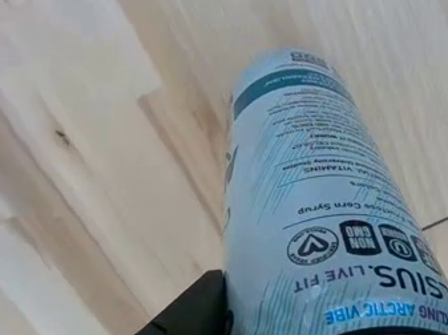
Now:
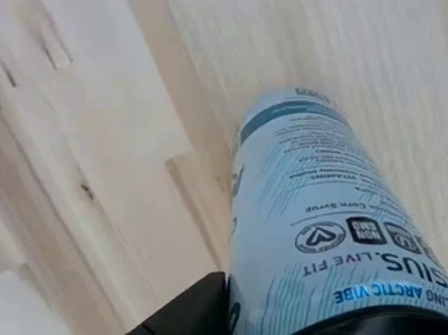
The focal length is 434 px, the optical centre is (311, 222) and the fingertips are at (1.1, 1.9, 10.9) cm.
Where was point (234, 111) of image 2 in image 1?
[203, 42]
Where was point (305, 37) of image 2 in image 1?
out of view
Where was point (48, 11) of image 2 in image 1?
out of view
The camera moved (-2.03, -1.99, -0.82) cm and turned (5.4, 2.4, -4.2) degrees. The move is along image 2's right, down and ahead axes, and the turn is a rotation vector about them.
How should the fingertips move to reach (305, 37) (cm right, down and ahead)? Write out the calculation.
Same point in image 1: out of view, so can't triangulate
Depth ~ 21.5 cm
Right of the camera = (x - centre x) * depth / focal length = (305 - 311) * 21.5 / 434 = -0.3 cm
Down from the camera = (y - centre y) * depth / focal length = (37 - 222) * 21.5 / 434 = -9.2 cm
From the fingertips = (right, down, depth) - fingertips = (-0.3, -9.2, 21.5) - (1.1, 1.9, 10.9) = (-1.4, -11.1, 10.6) cm
Between the fingers? no
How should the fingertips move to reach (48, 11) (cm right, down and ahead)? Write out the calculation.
Same point in image 1: out of view, so can't triangulate
Depth ~ 24.2 cm
Right of the camera ~ -14.9 cm
Down from the camera ~ -12.0 cm
From the fingertips = (right, down, depth) - fingertips = (-14.9, -12.0, 24.2) - (1.1, 1.9, 10.9) = (-16.0, -13.9, 13.3) cm
Between the fingers? no
